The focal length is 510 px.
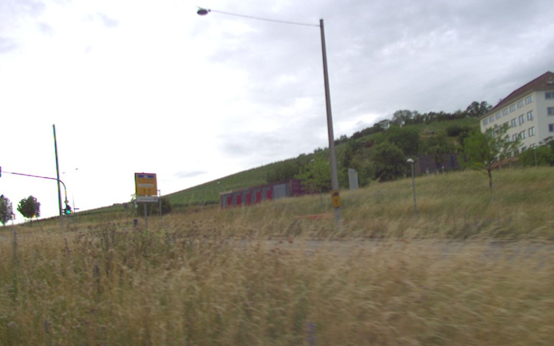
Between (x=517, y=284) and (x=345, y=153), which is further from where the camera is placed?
(x=345, y=153)

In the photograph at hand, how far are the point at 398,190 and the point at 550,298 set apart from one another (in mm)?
40576

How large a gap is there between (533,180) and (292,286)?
39718mm

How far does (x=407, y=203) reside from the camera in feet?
117

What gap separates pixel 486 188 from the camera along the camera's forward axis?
38384 millimetres

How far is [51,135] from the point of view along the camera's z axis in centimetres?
5640

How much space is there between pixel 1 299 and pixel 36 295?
0.47 m

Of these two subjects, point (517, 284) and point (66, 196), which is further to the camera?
point (66, 196)

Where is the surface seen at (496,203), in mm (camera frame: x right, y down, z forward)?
(13830, 1895, 31971)

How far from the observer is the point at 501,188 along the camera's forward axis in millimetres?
38078

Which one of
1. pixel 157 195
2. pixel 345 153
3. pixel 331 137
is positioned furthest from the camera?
pixel 345 153

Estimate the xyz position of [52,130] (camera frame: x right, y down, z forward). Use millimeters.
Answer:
(-24448, -4451, 56474)

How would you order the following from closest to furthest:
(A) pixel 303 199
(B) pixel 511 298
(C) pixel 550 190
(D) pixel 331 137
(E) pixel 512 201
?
1. (B) pixel 511 298
2. (D) pixel 331 137
3. (E) pixel 512 201
4. (C) pixel 550 190
5. (A) pixel 303 199

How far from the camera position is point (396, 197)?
129ft

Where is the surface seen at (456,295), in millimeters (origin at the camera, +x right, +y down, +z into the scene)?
(1499, 996, 4188)

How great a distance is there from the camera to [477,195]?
3528cm

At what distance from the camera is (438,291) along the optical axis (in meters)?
4.00

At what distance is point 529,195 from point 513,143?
4.41 metres

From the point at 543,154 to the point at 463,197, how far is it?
1441 inches

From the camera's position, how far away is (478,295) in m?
4.27

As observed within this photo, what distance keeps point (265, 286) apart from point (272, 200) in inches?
1794

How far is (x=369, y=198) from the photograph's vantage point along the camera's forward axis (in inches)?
1721

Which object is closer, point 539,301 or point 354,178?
point 539,301
